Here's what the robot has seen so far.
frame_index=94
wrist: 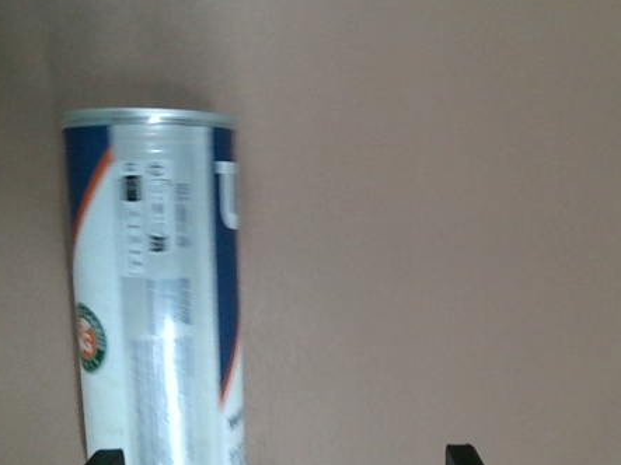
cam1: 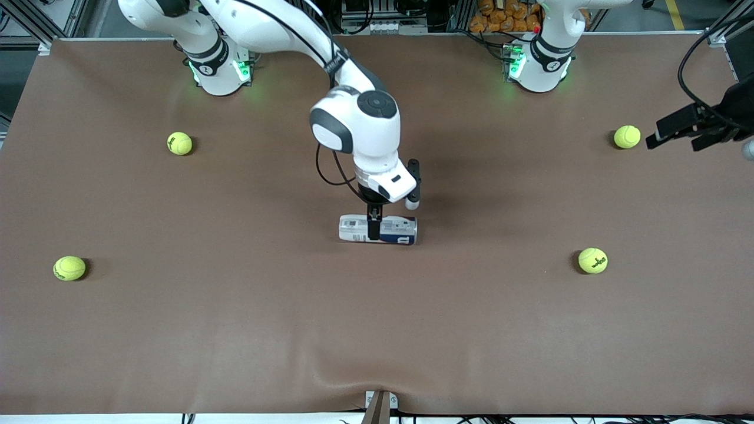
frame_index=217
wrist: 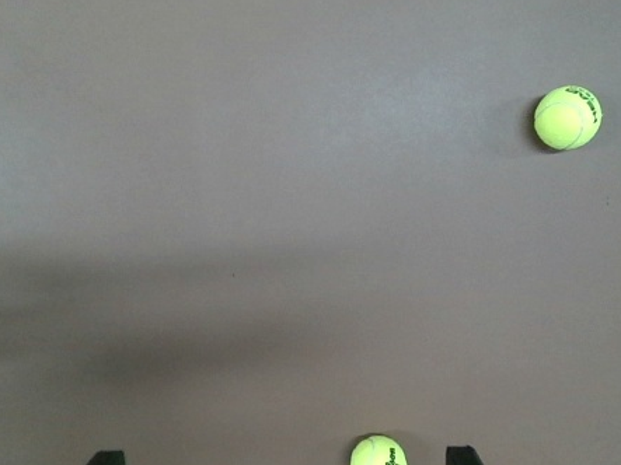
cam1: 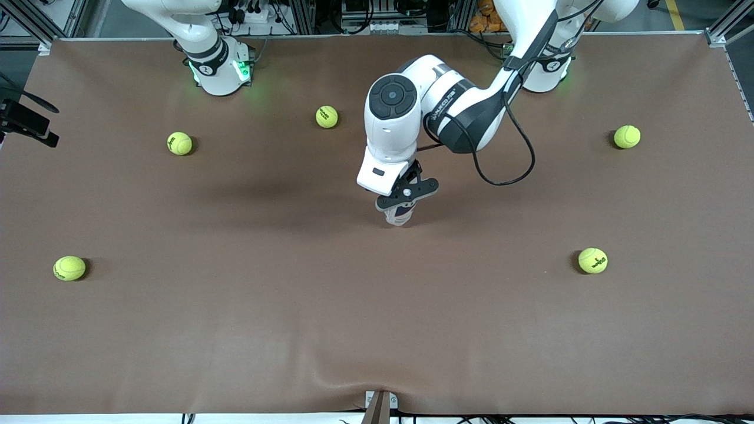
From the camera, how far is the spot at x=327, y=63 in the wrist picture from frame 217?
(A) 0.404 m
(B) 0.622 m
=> B
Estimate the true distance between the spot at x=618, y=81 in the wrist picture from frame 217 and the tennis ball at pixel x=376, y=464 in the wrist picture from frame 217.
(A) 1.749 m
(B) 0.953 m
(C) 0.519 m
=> C
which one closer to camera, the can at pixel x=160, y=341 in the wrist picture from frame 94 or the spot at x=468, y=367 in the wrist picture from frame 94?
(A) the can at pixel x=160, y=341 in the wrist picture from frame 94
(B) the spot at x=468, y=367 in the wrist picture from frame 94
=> A
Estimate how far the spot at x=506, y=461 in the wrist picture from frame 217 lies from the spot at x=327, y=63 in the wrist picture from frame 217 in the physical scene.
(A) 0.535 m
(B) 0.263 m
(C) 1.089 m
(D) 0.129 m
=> A
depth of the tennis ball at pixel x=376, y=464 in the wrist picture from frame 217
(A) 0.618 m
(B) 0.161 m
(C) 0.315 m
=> A
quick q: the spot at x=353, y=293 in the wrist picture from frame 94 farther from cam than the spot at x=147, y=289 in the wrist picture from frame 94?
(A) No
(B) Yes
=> B
